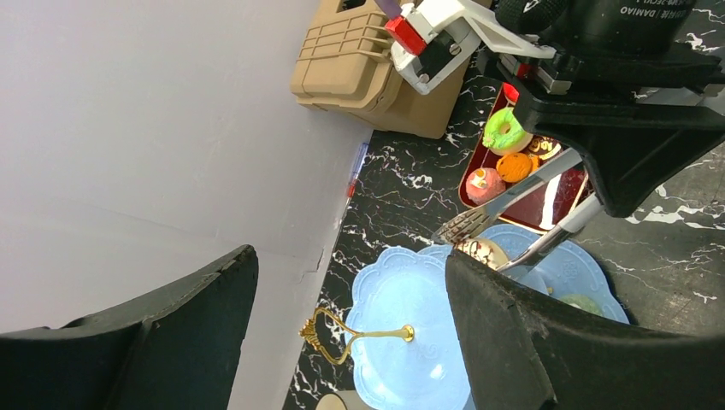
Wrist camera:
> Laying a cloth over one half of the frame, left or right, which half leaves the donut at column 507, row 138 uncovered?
left
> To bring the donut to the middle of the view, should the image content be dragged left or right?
left
